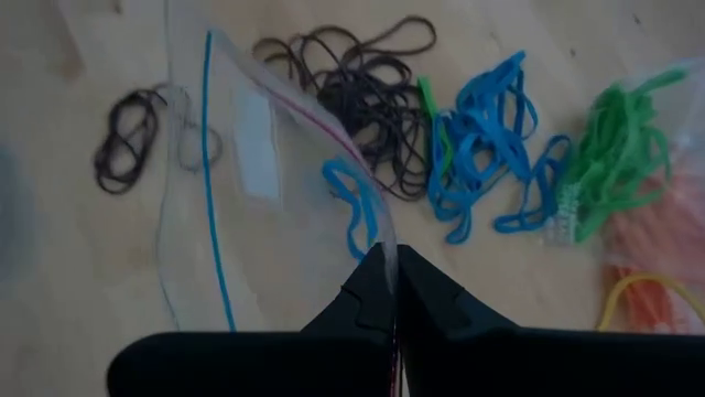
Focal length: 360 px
Q1. Distance of pixel (542,202) from the lens?
(a) 260 mm
(b) 506 mm
A1. a

Q2. In this picture, how far from the camera is pixel (611,229)?
(a) 248 mm
(b) 142 mm
(c) 432 mm
A2. a

Q3. Give me the direct distance from pixel (485,237) to pixel (611,229).
(a) 87 mm
(b) 50 mm
(c) 16 mm
(d) 29 mm
A3. a

Q4. What's the distance from my viewpoint to pixel (584,213)?
(a) 739 mm
(b) 238 mm
(c) 420 mm
A4. b

Q5. Report the point-to-point distance between pixel (584,213) and pixel (494,150).
(a) 72 mm
(b) 152 mm
(c) 35 mm
A5. a

Q6. Does pixel (485,237) lie beyond 100 mm of the camera?
(a) Yes
(b) No
A6. a

